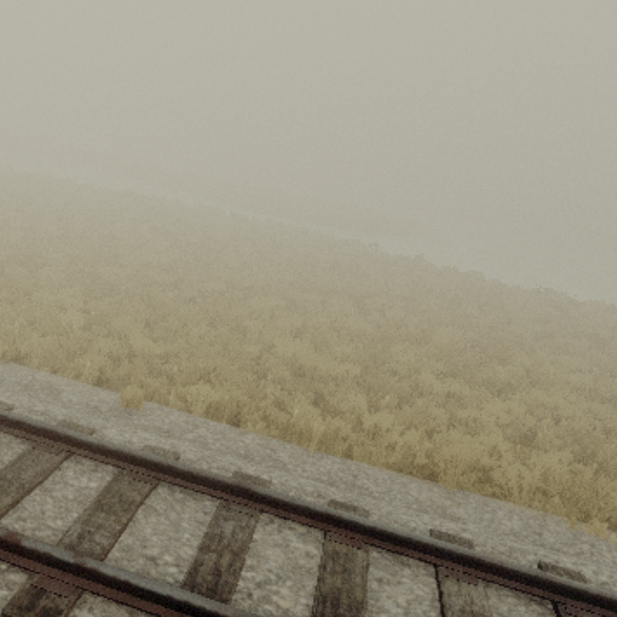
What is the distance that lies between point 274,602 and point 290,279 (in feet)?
44.4

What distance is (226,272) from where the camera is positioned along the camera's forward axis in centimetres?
1525

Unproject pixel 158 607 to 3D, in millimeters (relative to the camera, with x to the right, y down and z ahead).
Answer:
(-1040, 2076, 3541)

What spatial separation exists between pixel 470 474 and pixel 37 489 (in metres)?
5.67

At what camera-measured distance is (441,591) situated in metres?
4.56

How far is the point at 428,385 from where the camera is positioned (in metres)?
10.9

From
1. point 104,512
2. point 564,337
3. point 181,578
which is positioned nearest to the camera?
point 181,578

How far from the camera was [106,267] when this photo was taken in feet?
42.3

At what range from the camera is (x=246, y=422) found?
7.75 meters

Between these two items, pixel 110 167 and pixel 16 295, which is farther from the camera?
pixel 110 167

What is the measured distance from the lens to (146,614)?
11.7 feet

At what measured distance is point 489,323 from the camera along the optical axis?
1566 cm

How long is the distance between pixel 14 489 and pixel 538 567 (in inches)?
190

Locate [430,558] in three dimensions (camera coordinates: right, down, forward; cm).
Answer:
(105, 222, 491)

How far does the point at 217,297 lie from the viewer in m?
12.9

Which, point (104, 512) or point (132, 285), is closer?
point (104, 512)

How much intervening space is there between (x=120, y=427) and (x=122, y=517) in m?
1.77

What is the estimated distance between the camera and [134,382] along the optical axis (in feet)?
24.7

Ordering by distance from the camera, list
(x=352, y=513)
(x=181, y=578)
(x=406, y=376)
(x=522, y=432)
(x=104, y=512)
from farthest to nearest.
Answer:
(x=406, y=376)
(x=522, y=432)
(x=352, y=513)
(x=104, y=512)
(x=181, y=578)

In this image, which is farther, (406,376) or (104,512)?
(406,376)

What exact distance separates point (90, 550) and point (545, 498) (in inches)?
238
